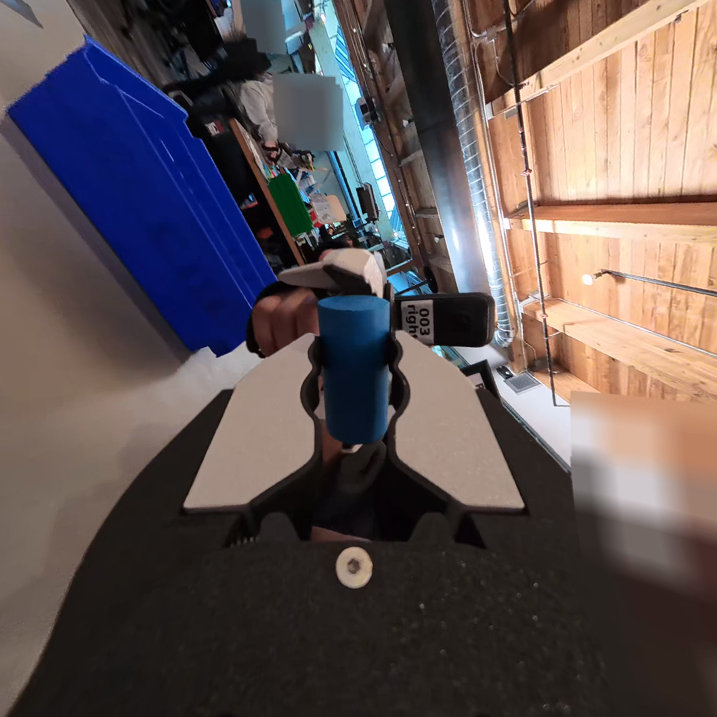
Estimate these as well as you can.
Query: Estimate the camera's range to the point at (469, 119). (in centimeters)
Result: roughly 312.1 centimeters
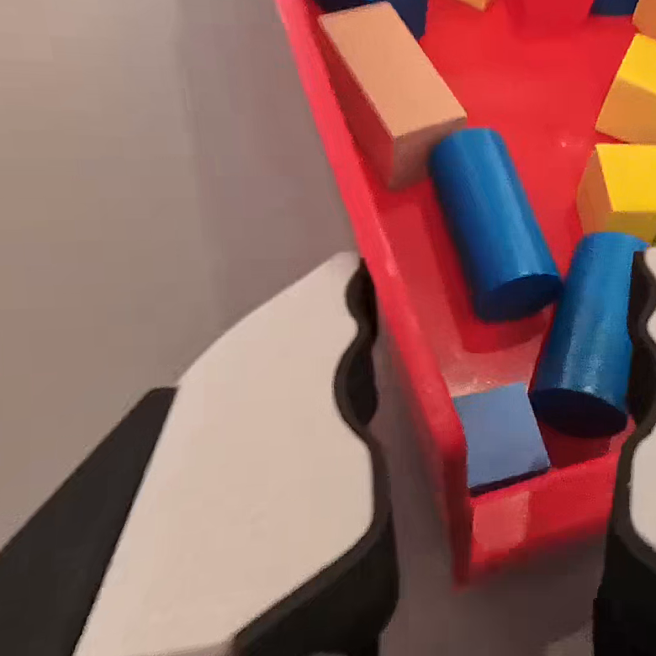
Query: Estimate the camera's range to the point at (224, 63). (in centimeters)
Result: roughly 28.2 centimeters
